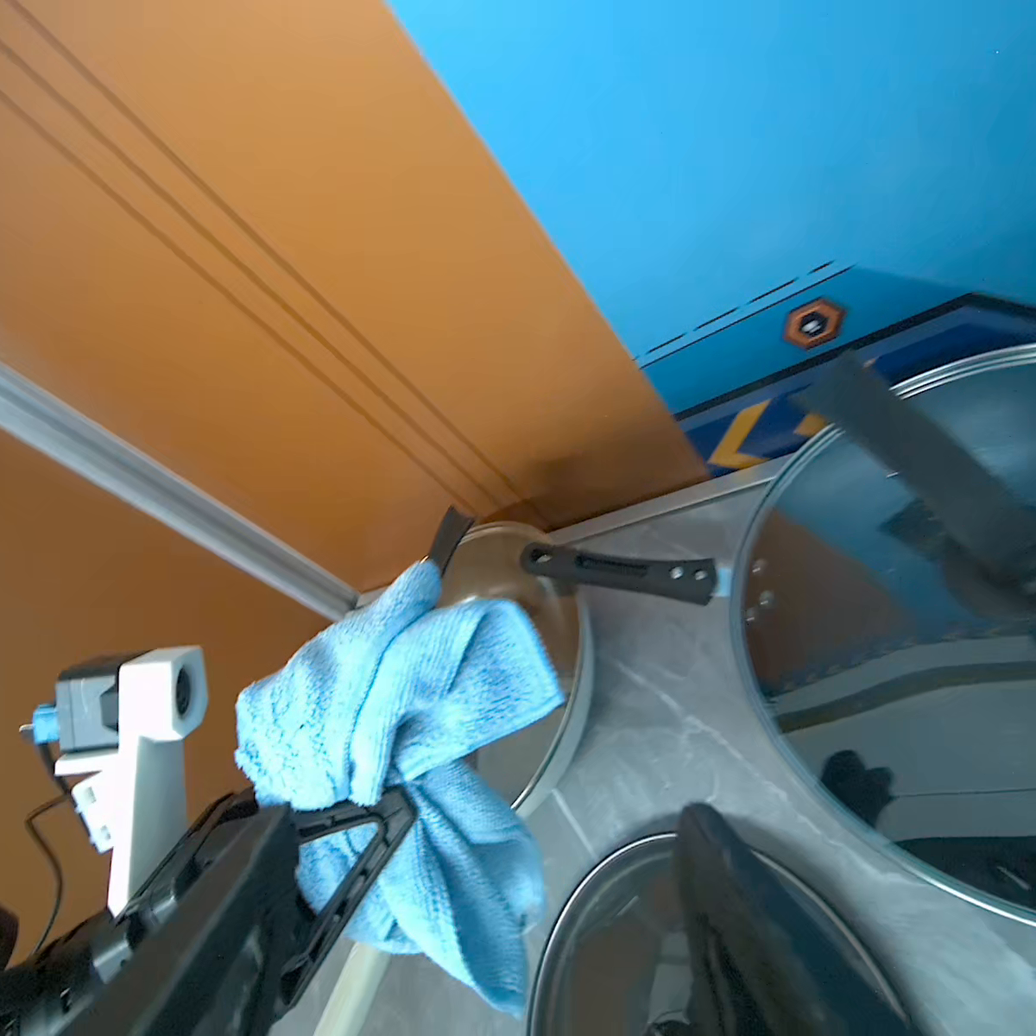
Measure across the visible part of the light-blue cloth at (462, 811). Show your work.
Physical size ≈ 15.3 cm
Endpoints: (336, 624), (535, 920)
Size in pixels = √((535 − 336)² + (920 − 624)²) = 357 px
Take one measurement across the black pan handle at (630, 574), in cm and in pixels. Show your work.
Physical size ≈ 16.5 cm
Endpoints: (521, 564), (717, 582)
Size in pixels = √((717 − 521)² + (582 − 564)²) = 197 px
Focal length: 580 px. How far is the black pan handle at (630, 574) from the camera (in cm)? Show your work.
Depth = focal length × physical size ÷ size in pixels = 580 × 16.5 ÷ 197 = 48.6 cm
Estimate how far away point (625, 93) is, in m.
0.369
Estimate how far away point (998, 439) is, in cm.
38.8
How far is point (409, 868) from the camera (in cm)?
23.2
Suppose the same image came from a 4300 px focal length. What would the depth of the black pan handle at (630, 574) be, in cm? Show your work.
Depth = focal length × physical size ÷ size in pixels = 4300 × 16.5 ÷ 197 = 360.2 cm
